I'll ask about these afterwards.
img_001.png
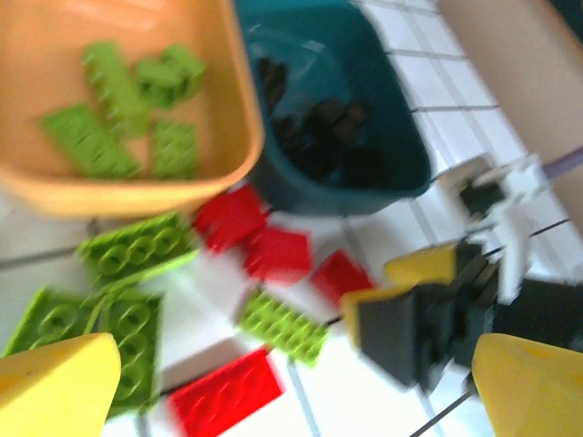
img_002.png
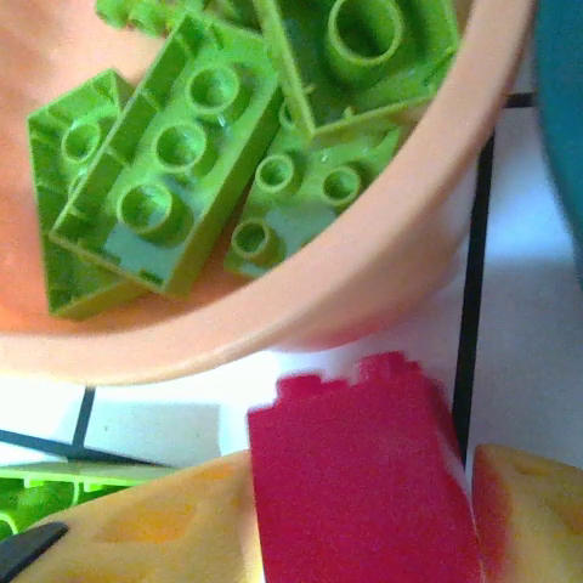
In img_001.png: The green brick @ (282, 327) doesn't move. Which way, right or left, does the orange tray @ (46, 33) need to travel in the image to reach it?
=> Right.
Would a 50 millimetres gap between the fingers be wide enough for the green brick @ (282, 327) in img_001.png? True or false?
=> True.
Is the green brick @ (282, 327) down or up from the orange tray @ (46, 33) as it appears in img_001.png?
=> Down.
